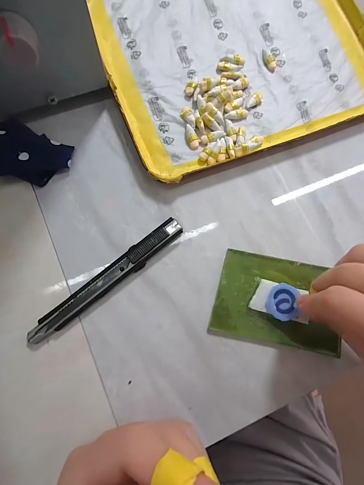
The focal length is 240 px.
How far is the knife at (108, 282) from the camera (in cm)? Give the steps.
Edges: (27, 344), (179, 224)
Actual size across the line of sight ≈ 14.7 cm
Size in the image = √((179 − 27)² + (344 − 224)²) = 194 px
Depth = focal length × actual size / size in the image = 240 × 14.7 / 194 = 18.2 cm
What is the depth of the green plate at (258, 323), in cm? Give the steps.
Edges: (211, 313), (341, 339)
Actual size across the line of sight ≈ 10.4 cm
Size in the image = √((341 − 211)² + (339 − 313)²) = 133 px
Depth = focal length × actual size / size in the image = 240 × 10.4 / 133 = 18.8 cm
